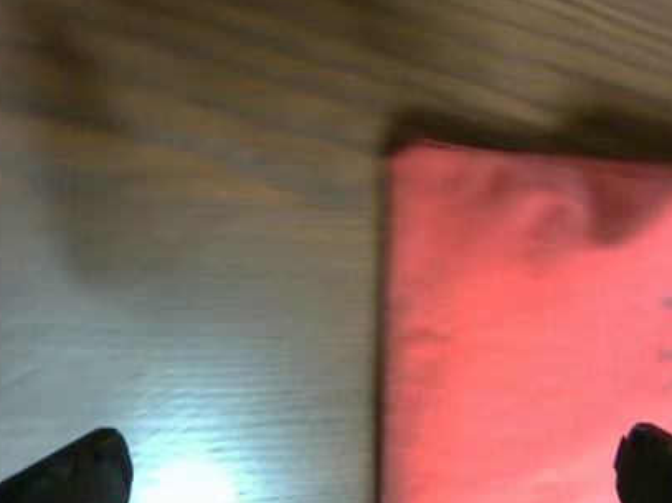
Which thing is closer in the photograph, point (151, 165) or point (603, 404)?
point (151, 165)

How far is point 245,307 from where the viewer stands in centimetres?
18.8

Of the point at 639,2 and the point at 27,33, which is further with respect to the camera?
the point at 639,2

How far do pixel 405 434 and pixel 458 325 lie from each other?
0.05m

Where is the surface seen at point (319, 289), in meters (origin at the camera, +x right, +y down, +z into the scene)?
(-0.006, 0.014, 0.195)

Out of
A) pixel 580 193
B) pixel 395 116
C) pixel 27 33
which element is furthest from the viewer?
pixel 580 193

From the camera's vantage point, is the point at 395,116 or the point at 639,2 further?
the point at 639,2

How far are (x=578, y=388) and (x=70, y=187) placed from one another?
215mm

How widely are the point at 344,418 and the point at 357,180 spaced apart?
0.300ft

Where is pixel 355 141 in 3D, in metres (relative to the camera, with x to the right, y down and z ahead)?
(0.007, -0.039, 0.191)

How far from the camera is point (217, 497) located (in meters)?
0.20

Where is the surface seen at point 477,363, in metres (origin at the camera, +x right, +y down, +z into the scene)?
(0.058, 0.046, 0.214)

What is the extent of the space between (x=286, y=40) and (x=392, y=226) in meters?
0.07

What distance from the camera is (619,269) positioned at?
22.6 centimetres

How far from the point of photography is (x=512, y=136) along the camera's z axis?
21.1 cm

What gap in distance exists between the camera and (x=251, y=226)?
0.18 meters

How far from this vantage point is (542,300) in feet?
0.71

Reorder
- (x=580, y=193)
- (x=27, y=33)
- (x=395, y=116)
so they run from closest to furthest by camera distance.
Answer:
(x=27, y=33)
(x=395, y=116)
(x=580, y=193)

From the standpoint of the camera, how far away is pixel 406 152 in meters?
0.20

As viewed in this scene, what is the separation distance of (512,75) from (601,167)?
5.9cm

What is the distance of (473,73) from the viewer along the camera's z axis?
0.20 meters

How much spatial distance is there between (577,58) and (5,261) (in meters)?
0.22

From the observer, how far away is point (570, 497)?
238 millimetres
